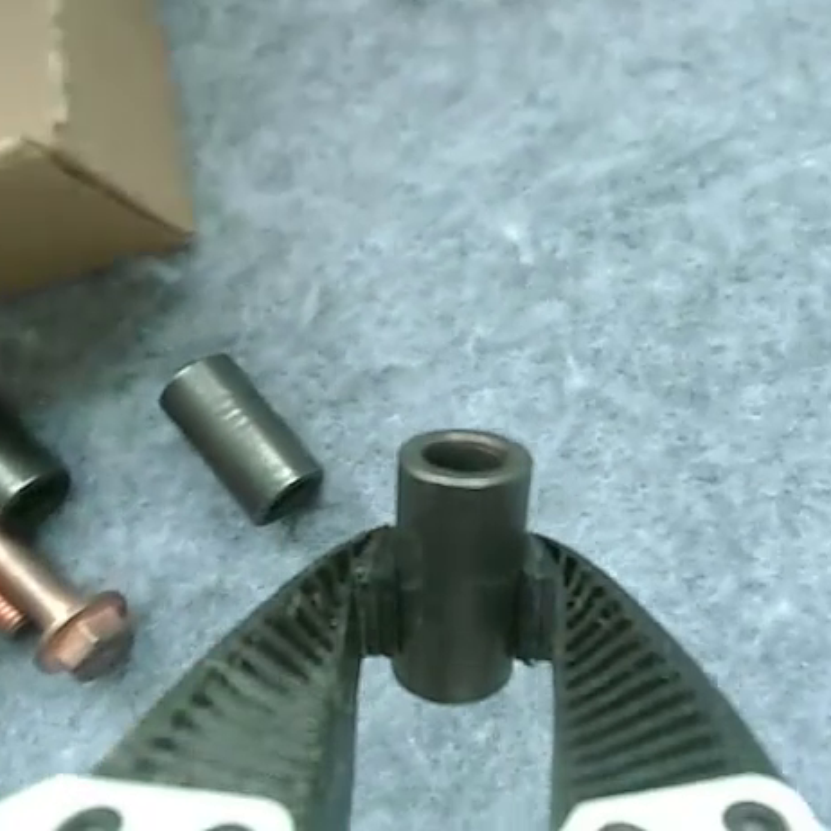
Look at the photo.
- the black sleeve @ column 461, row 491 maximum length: 3.9 centimeters
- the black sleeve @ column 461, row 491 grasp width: 1.7 centimeters
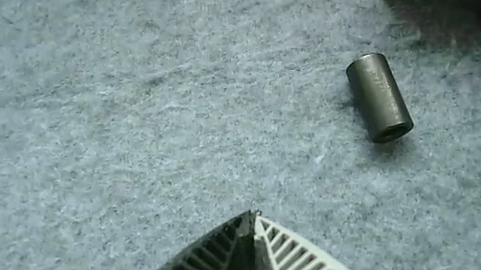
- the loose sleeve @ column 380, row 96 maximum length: 3.7 centimeters
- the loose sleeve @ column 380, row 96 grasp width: 1.8 centimeters
